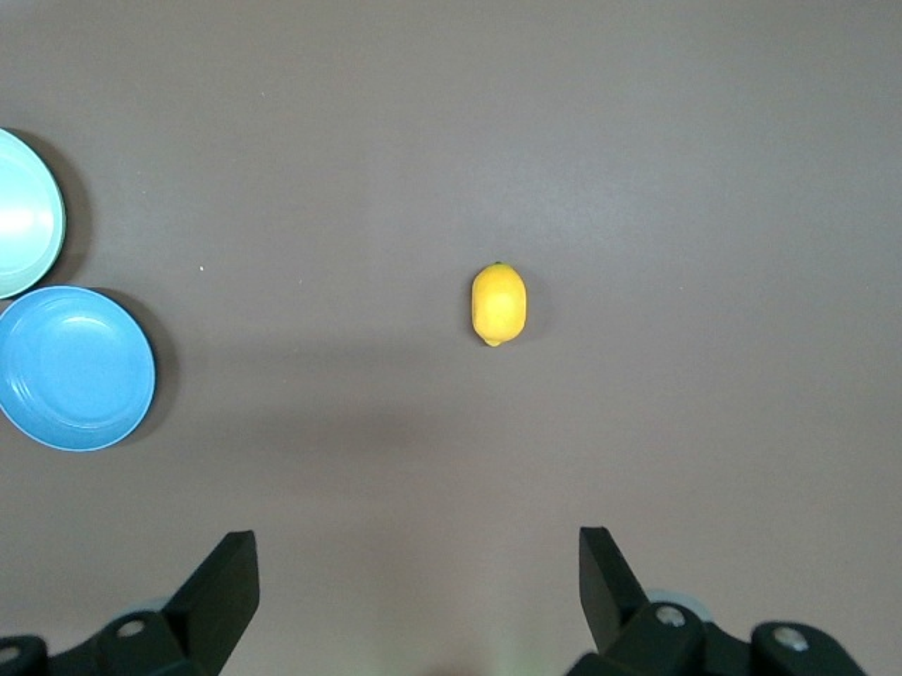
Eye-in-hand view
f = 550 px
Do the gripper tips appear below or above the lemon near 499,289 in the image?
below
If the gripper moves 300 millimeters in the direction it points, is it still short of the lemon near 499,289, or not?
yes
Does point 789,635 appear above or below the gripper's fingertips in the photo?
below
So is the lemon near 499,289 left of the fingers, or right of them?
right
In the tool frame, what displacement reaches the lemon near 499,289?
right by 62 millimeters; up by 65 millimeters; forward by 425 millimeters
